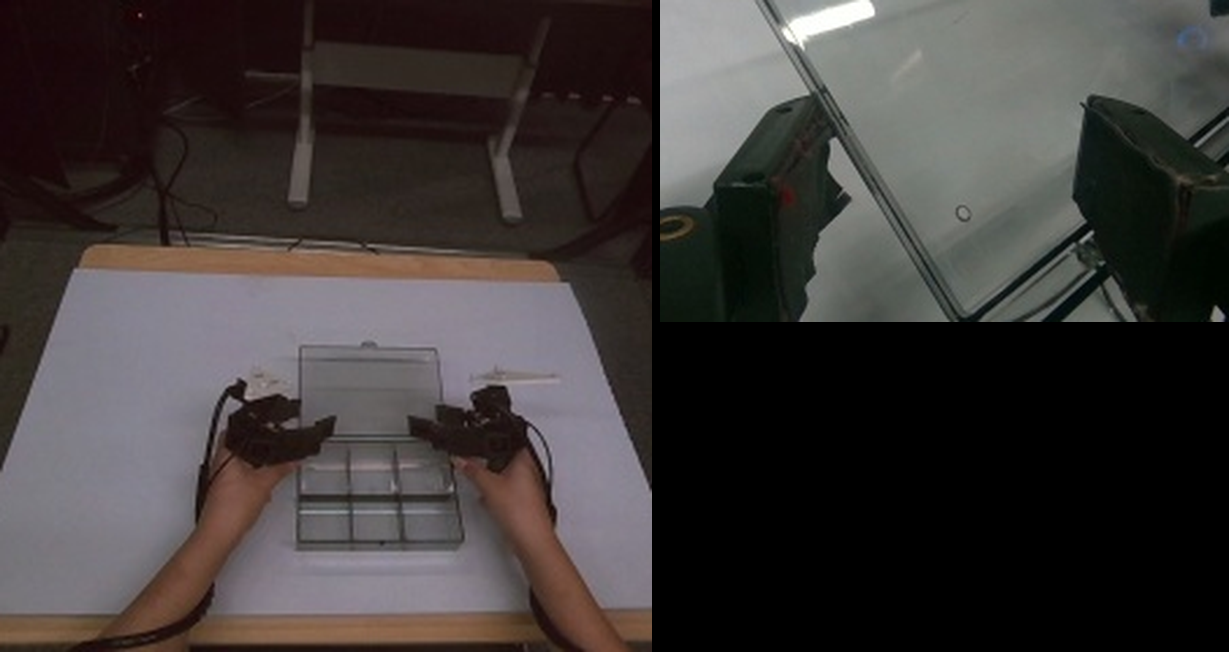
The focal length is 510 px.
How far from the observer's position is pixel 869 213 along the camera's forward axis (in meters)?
0.14

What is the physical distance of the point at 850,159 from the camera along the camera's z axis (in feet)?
0.46

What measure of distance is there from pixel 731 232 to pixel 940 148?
0.306 feet

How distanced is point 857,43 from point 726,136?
56 millimetres

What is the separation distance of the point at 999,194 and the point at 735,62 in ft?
0.29

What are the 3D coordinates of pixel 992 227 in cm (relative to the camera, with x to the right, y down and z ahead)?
(1.3, 1.8, 14.1)

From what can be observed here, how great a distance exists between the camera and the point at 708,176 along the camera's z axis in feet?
0.42

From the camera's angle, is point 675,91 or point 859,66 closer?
point 675,91

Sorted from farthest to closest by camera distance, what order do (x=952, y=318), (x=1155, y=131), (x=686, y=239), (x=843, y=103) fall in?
1. (x=843, y=103)
2. (x=952, y=318)
3. (x=1155, y=131)
4. (x=686, y=239)

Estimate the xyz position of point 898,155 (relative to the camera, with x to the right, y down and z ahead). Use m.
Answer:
(-0.013, -0.002, 0.146)

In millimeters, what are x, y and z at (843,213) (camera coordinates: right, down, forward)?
(-27, 14, 135)

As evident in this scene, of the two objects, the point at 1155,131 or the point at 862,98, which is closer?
the point at 1155,131

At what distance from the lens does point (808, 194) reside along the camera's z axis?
8.2cm

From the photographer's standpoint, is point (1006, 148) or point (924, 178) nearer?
point (924, 178)

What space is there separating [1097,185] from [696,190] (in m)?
0.10

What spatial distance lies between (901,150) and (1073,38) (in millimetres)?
99

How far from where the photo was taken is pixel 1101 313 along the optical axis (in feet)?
0.47

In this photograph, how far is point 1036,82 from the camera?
0.18 meters

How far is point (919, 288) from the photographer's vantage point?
0.432ft

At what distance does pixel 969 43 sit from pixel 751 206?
0.13 metres

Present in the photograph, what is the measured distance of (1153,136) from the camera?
0.276 ft

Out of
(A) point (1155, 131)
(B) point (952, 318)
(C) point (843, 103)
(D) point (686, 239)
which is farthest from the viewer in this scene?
(C) point (843, 103)

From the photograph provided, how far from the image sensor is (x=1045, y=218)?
15.0 cm
